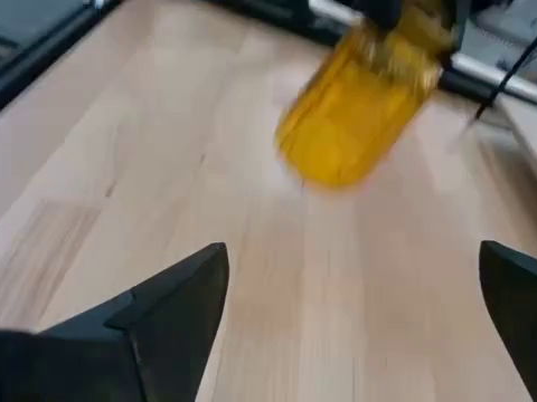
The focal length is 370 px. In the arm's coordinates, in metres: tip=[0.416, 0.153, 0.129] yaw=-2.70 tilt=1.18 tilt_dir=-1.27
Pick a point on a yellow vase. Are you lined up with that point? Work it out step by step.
Yellow vase: at (374, 83)
Spot straight below the gripper: (260, 400)
Gap right in the image ~ 0.017 m
Gap up in the image ~ 0.113 m
Image right, in the arm's axes = (cos(yaw), sin(yaw)) = (cos(-2.70), sin(-2.70)) = (-0.904, -0.427)
Image up, in the arm's axes = (-sin(yaw), cos(yaw)) = (0.427, -0.904)
Move = gap right * image right + gap up * image up = 0.017 * (-0.904, -0.427) + 0.113 * (0.427, -0.904) = (0.033, -0.109) m
New position = tip + move = (0.416, 0.153) + (0.033, -0.109) = (0.449, 0.044) m
Length of the move = sqrt(0.033**2 + (-0.109)**2) = 0.114 m
Lined up (within 0.02 m)? 0.114 >= 0.02, so no
